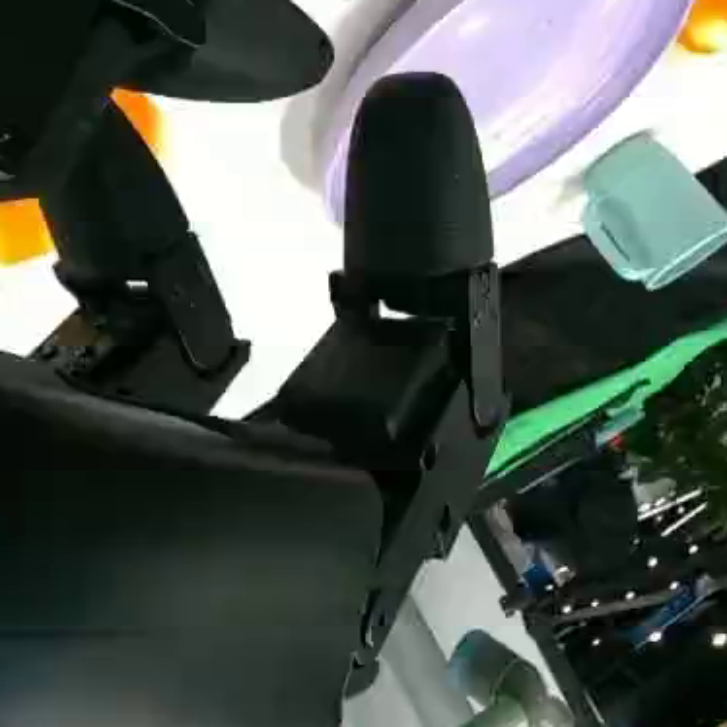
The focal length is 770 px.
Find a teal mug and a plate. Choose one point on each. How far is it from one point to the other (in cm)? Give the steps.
Teal mug: at (659, 216), depth ≈ 52.4 cm
Plate: at (553, 12), depth ≈ 33.1 cm
Gap in the image plane ≈ 13.3 cm
Depth gap = 52.4 − 33.1 = 19.3 cm
Distance = √(gap in the image plane² + depth gap²) = √(13.3² + 19.3²) = 23.4 cm
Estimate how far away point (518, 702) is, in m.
1.248
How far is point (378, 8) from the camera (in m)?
0.268
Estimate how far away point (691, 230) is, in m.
0.516
